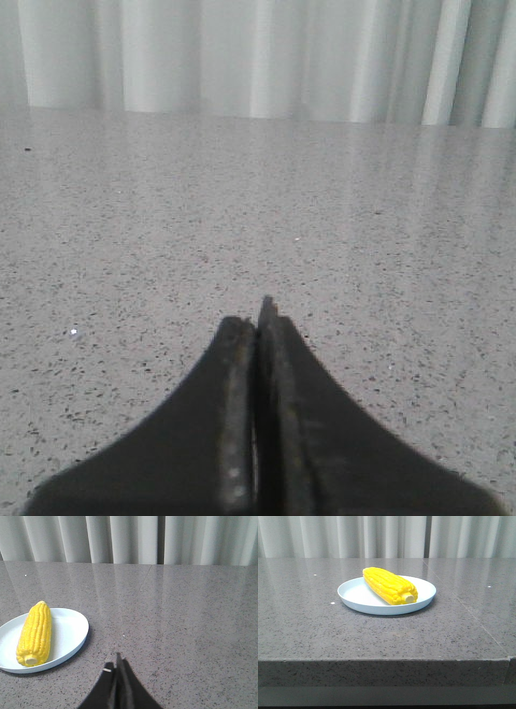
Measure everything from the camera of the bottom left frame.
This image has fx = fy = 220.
The estimated width of the corn located at (35, 632) is 0.05 metres.
